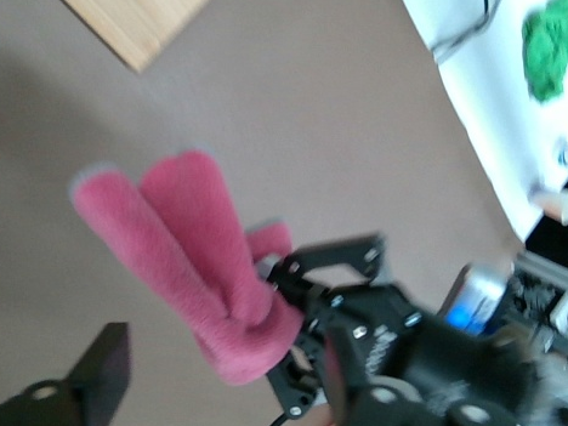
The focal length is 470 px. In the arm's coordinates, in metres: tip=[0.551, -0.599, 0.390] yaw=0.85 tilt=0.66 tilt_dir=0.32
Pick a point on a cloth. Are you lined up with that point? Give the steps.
Cloth: pixel (191, 254)
Going straight down, the gripper lands at: (162, 286)
Gap right in the picture ≈ 0.020 m
Gap up in the picture ≈ 0.003 m
Picture right, in the arm's axes = (cos(yaw), sin(yaw)) = (cos(0.85), sin(0.85)) = (0.660, 0.751)
Picture up, in the arm's axes = (-sin(yaw), cos(yaw)) = (-0.751, 0.660)
Move = gap right * picture right + gap up * picture up = 0.020 * (0.660, 0.751) + 0.003 * (-0.751, 0.660) = (0.011, 0.017) m
Target = tip + move = (0.551, -0.599) + (0.011, 0.017) = (0.562, -0.582) m
Length of the move = sqrt(0.011^2 + 0.017^2) = 0.02025 m
Lined up (within 0.02 m)? 0.02025 >= 0.02, so no
